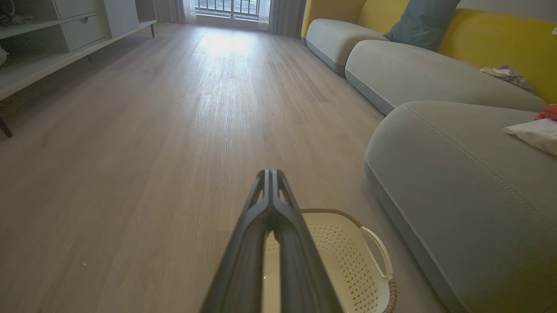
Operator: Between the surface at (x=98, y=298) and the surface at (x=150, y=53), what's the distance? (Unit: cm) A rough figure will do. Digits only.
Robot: 186
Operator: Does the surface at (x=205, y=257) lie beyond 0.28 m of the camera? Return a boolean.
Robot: true
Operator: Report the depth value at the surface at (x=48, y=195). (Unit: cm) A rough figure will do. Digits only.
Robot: 60
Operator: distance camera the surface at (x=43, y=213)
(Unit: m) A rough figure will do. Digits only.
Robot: 0.56
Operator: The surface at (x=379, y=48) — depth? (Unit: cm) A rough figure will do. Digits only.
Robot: 138
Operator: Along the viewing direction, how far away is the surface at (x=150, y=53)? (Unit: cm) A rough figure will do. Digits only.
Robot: 175
